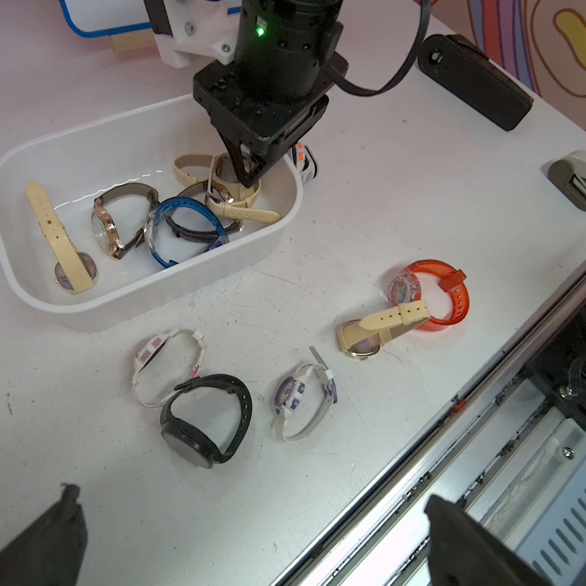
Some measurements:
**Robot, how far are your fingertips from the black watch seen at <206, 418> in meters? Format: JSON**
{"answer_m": 0.202}

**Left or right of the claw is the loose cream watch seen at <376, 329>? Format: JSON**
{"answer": "right"}

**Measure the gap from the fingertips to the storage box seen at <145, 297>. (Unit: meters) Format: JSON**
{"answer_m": 0.216}

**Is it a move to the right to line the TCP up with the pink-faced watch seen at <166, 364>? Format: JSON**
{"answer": false}

